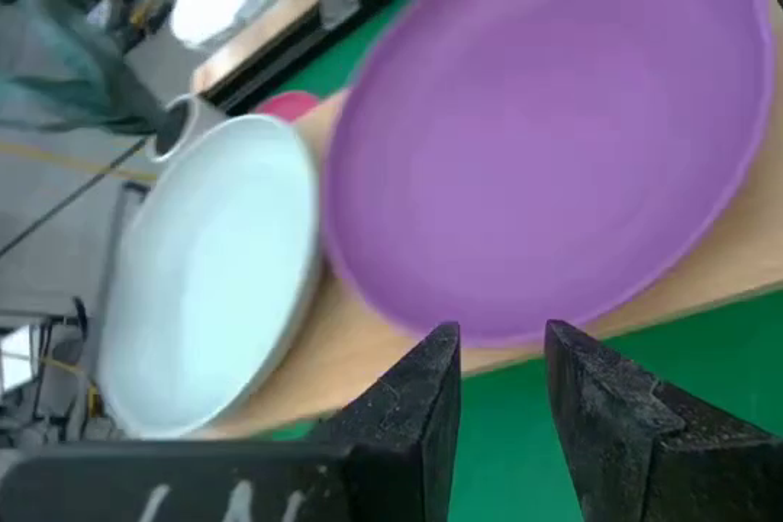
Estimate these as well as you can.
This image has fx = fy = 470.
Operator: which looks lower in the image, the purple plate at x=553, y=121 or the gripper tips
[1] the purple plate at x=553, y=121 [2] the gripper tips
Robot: 2
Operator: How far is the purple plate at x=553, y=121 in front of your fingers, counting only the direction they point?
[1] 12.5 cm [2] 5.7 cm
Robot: 1
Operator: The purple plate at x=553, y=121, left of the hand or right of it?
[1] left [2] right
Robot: 2
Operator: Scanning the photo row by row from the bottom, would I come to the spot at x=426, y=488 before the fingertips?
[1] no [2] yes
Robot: 2
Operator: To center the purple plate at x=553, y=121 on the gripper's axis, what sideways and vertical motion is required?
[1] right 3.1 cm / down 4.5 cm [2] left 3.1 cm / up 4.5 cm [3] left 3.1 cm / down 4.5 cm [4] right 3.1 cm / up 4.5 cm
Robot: 4
